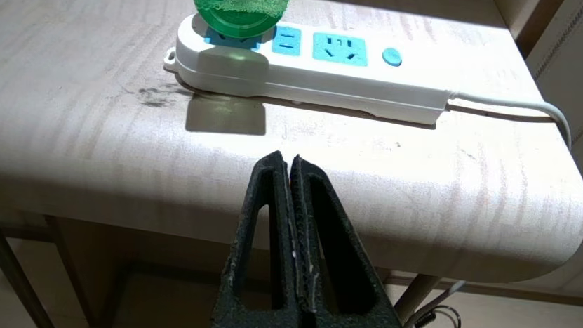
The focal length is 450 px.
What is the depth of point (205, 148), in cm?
26.4
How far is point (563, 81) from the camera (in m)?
0.655
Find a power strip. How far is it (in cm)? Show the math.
Position in the image: (304, 64)
Edges: (175, 45), (441, 85)
Span in the image = √((441 - 175)² + (85 - 45)²) = 269 px
Real span ≈ 16.1 cm
Distance from the camera = focal length × real span / span in the image = 450 × 16.1 / 269 = 26.9 cm
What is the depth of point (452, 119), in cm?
29.9
